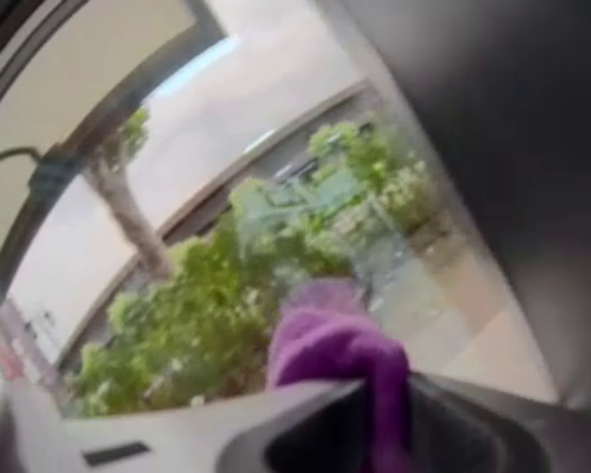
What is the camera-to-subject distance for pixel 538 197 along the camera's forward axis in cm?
6.3

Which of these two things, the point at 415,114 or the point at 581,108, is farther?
the point at 415,114

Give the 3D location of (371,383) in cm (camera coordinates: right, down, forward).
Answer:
(2.9, 6.3, 9.4)

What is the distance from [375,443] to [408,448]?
16 millimetres

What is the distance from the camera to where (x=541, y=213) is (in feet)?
0.21

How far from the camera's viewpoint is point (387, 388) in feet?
0.30

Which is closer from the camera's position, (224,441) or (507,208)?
(224,441)

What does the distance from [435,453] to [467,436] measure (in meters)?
0.03

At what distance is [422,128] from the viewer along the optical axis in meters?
0.10

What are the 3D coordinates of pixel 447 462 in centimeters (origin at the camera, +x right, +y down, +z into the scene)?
(4.6, 7.9, 5.8)

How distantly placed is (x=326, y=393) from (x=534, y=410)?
0.07 meters

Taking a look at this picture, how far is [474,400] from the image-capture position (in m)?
0.06

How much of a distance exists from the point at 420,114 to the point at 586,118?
71 millimetres

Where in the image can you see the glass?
(244, 213)

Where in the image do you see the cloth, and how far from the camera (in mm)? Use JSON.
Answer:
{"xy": [341, 363], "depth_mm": 102}

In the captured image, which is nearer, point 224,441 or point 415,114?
point 224,441

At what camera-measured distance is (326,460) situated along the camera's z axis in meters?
0.07

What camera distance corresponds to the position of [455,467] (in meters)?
0.05

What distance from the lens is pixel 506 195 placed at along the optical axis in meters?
0.08
